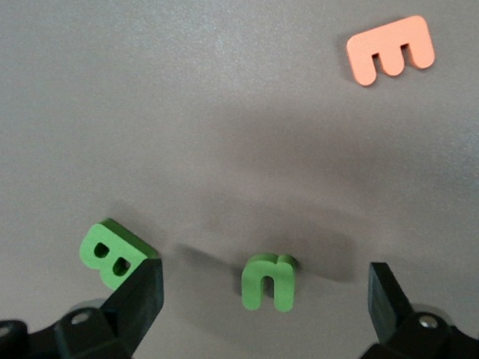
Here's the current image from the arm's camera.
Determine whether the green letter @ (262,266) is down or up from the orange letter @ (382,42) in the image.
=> down
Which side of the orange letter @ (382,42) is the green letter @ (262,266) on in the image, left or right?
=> left
